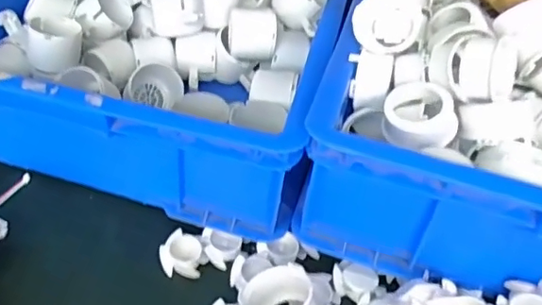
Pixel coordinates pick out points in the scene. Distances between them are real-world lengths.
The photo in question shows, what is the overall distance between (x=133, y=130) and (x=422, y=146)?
22.4 centimetres

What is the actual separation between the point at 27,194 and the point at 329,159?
0.894 ft

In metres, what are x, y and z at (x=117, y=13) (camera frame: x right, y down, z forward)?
(-0.184, -0.167, 0.617)

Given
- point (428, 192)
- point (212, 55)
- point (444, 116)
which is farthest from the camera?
point (212, 55)

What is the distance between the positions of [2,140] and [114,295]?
0.187m

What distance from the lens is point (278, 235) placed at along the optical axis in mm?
477

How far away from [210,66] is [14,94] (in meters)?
0.246

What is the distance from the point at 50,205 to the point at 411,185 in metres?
0.306

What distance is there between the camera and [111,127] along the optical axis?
0.423 metres

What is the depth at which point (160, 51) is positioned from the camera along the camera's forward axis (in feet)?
1.985

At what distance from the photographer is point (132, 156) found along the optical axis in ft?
1.442

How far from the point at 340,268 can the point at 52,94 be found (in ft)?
0.907

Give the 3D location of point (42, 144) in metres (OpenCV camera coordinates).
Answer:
(-0.211, -0.006, 0.472)

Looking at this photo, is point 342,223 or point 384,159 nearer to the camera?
point 384,159

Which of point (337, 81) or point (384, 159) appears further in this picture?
point (337, 81)

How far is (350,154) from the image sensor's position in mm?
395

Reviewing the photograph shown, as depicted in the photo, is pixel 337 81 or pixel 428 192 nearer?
pixel 428 192

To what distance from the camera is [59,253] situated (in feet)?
1.465

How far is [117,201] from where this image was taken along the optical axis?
495mm

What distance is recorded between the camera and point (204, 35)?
62.0 centimetres

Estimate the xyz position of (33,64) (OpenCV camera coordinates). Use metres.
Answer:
(-0.264, -0.097, 0.560)

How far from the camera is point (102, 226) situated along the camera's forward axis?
0.472 m

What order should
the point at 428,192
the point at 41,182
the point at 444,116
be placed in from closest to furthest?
the point at 428,192 < the point at 444,116 < the point at 41,182
